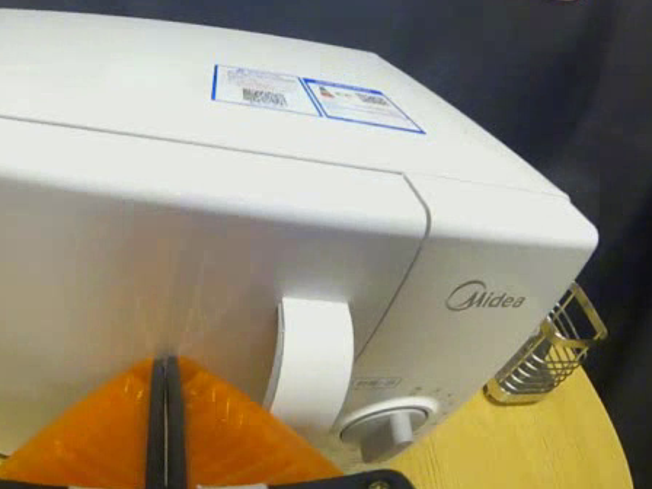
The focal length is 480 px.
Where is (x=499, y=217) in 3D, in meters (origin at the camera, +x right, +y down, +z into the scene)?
(0.050, -0.007, 0.130)

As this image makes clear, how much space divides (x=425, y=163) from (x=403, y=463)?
0.875ft

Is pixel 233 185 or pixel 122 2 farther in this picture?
pixel 122 2

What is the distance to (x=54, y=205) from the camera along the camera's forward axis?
0.097 meters

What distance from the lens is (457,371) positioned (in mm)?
170

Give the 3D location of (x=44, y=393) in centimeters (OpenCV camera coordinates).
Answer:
(-9.9, 7.0, 15.0)

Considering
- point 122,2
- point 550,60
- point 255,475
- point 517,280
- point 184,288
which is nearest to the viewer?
point 255,475

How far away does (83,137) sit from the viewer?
0.348 feet

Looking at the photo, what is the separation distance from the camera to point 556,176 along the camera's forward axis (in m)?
0.626

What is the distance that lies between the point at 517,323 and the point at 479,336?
15 millimetres

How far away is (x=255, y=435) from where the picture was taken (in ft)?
0.346

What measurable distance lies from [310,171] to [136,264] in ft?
0.172

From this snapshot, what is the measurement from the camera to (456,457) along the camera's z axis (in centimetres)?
32.4

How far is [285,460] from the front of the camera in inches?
3.81

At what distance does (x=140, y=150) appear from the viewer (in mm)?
108

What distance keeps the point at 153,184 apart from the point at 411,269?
0.234 feet

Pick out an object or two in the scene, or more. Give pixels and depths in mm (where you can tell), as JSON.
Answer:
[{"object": "microwave", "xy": [99, 217], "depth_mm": 102}, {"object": "white door handle", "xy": [310, 361], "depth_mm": 120}, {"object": "round knob", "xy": [386, 425], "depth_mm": 177}, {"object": "wire basket", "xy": [550, 348]}]

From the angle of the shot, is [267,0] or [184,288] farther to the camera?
[267,0]
